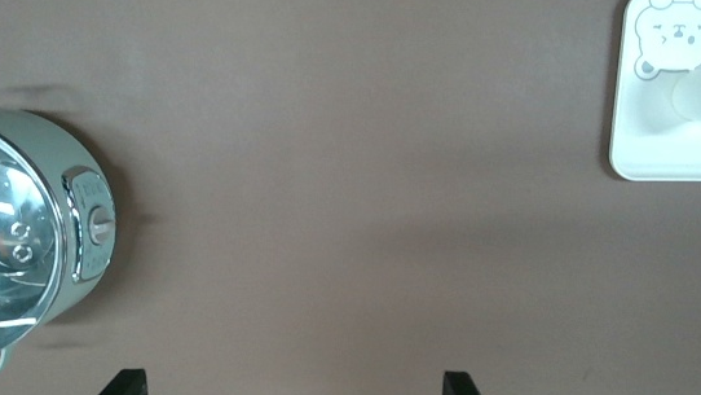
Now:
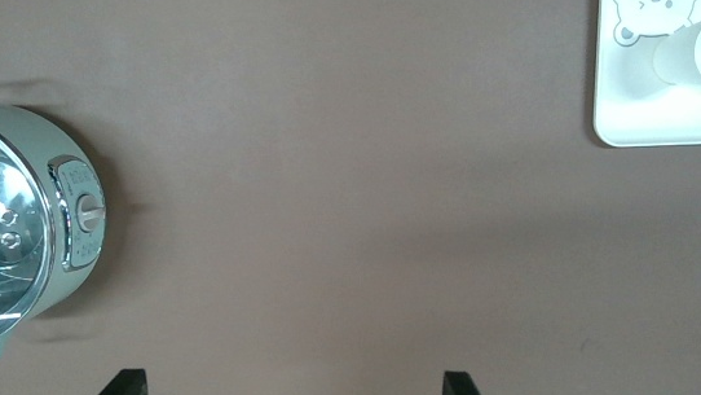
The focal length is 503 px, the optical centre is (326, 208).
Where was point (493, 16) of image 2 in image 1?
[515, 43]
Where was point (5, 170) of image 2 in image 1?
[16, 176]
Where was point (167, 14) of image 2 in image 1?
[186, 26]
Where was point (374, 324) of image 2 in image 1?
[379, 344]
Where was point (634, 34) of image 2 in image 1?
[654, 68]
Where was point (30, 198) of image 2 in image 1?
[39, 203]
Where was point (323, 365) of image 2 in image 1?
[327, 383]
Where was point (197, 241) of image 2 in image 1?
[206, 254]
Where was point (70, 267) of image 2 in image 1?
[80, 279]
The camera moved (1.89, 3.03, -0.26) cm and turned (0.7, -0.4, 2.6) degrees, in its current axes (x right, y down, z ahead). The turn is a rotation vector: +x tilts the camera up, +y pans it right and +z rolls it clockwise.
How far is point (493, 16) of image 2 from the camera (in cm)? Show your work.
Match in image 1: (515, 43)
Lens distortion: small
With the camera's turn undone = (515, 43) rotated by (-0.7, 0.4, -2.6) degrees = (511, 41)
Shift in y = 41 - 16 = 25 px
Pixels from centre = 41 - 208 = -167 px
Depth = (focal length · move down - pixels from centre · move ahead) / shift = (503 · 3.03 - (-167) · (-0.26)) / 25 = (1524.09 - 43.42) / 25 = 1480.67 / 25 = 59.2 cm
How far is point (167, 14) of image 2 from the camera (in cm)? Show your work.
Match in image 1: (186, 26)
Lens distortion: small
With the camera's turn undone = (186, 26) rotated by (-0.7, 0.4, -2.6) degrees = (182, 40)
Shift in y = 40 - 14 = 26 px
Pixels from centre = 40 - 208 = -168 px
Depth = (focal length · move down - pixels from centre · move ahead) / shift = (503 · 3.03 - (-168) · (-0.26)) / 26 = (1524.09 - 43.68) / 26 = 1480.41 / 26 = 56.9 cm
